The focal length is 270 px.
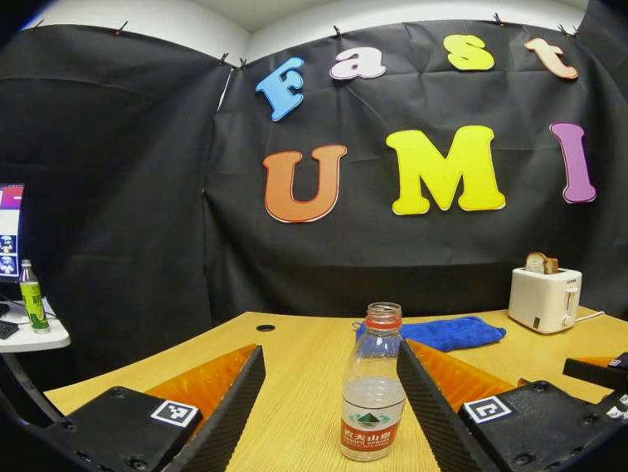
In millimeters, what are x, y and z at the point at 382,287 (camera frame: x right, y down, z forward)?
(182, 154, 675)

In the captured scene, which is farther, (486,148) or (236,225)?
(236,225)

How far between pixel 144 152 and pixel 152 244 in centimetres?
36.1

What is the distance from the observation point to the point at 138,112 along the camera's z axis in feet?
2.32

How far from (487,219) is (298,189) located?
1.813 feet

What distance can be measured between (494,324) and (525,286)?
0.13m

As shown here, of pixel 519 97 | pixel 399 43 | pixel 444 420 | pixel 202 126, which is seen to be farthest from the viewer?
pixel 202 126

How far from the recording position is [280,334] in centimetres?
59.5

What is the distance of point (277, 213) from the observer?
0.80m

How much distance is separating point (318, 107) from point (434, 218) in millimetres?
541

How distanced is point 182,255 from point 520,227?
1.06m

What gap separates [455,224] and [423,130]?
0.31m

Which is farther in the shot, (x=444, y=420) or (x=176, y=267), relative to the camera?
(x=176, y=267)

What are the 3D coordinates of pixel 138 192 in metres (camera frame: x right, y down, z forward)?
(-0.581, -0.163, 0.728)

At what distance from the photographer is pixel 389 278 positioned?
0.67 metres

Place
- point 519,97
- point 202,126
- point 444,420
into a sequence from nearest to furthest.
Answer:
point 444,420 → point 519,97 → point 202,126

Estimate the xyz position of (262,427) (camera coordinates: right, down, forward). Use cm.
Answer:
(-7.1, 27.0, 24.5)

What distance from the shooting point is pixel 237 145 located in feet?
2.93

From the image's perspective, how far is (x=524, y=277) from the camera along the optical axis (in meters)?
0.48

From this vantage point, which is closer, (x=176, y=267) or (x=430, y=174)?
(x=430, y=174)

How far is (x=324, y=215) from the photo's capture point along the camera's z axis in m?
0.74

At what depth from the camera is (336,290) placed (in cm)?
72.1

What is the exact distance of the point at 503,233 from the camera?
1.931 ft
